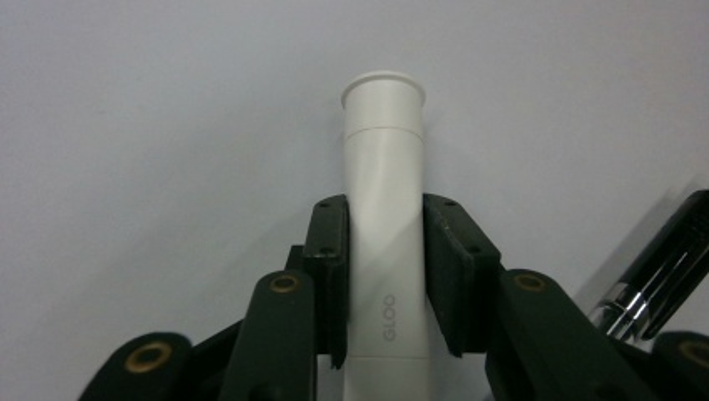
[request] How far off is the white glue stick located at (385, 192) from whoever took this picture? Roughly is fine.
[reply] 8 cm.
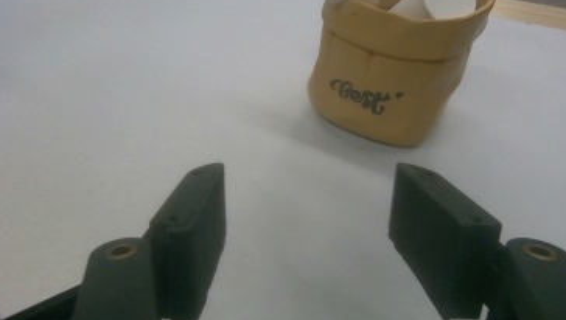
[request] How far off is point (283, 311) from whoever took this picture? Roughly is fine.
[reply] 14 cm.
